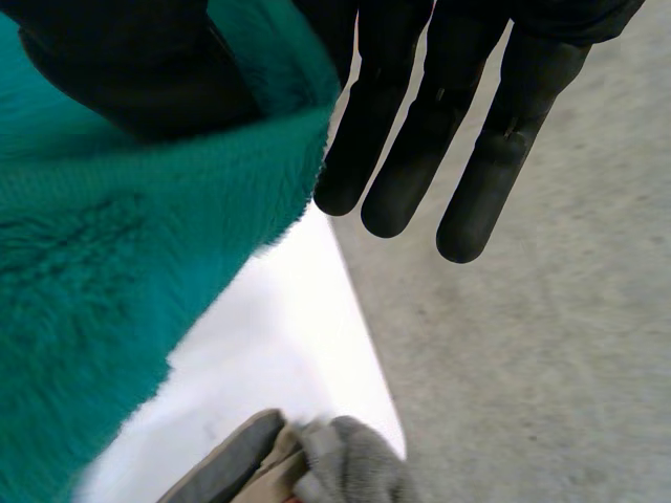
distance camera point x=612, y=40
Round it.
20 in
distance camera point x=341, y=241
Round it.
30 in
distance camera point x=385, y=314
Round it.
29 in
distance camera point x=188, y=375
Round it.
16 in
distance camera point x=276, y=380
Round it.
20 in
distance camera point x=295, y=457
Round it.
15 in
